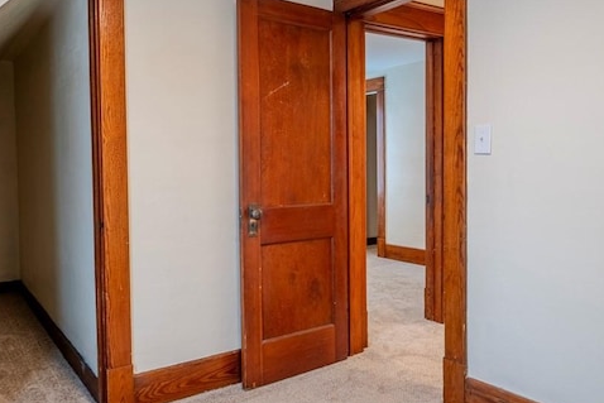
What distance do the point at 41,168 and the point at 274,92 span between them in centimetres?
196

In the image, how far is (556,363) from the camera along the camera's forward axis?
204 centimetres

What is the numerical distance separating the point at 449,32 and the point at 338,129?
82 cm

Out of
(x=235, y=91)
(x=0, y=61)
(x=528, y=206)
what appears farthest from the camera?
(x=0, y=61)

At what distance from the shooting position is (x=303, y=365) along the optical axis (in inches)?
110

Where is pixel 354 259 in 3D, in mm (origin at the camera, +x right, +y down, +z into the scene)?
(310, 346, 3037)

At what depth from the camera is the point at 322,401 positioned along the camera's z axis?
8.11ft

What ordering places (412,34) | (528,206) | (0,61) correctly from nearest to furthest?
(528,206) < (412,34) < (0,61)

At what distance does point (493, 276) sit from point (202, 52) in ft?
5.60

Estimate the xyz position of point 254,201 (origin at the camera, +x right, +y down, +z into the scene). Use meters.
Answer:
(-0.25, 0.00, 2.56)

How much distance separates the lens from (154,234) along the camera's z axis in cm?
236

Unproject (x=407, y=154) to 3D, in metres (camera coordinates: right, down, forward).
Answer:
(1.26, -0.56, 6.08)

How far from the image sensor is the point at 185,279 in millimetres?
2467

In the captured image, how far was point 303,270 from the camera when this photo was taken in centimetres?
280

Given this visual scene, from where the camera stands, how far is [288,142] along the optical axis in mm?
2682

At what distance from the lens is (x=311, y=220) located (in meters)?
2.79

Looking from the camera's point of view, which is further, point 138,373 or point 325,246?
point 325,246

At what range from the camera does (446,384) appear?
2432 millimetres

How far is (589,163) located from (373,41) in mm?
3095

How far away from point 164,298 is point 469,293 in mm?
1420

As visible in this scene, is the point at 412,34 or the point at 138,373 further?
the point at 412,34

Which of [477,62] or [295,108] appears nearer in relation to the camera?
[477,62]

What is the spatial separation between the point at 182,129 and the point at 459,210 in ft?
4.44
